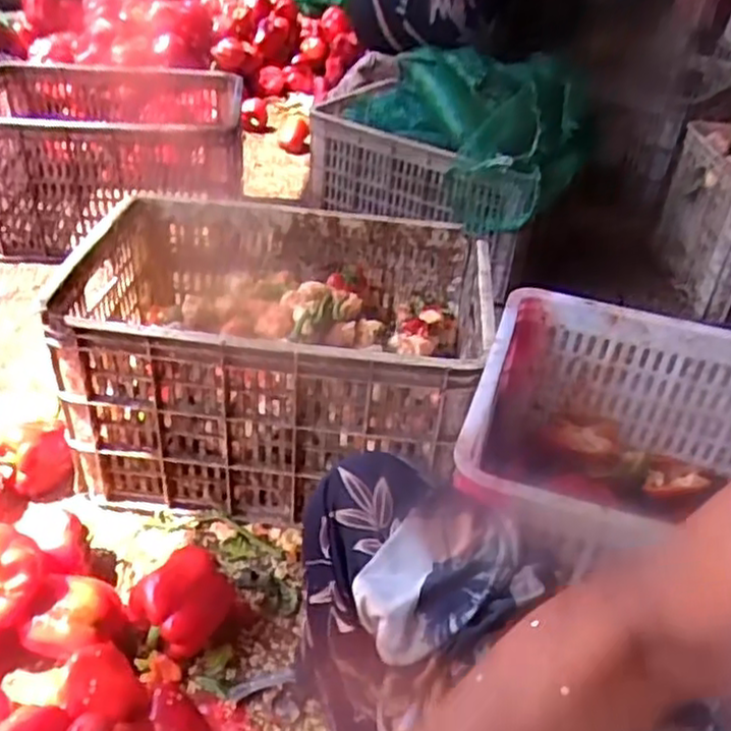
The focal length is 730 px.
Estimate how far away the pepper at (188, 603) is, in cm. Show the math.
Edge pixels: (147, 647), (228, 578)
True size: about 11.7 cm
Apparent size = sqrt((228 - 147)^2 + (647 - 578)^2) = 106 px
Depth = focal length * true size / apparent size = 730 * 11.7 / 106 = 80.6 cm
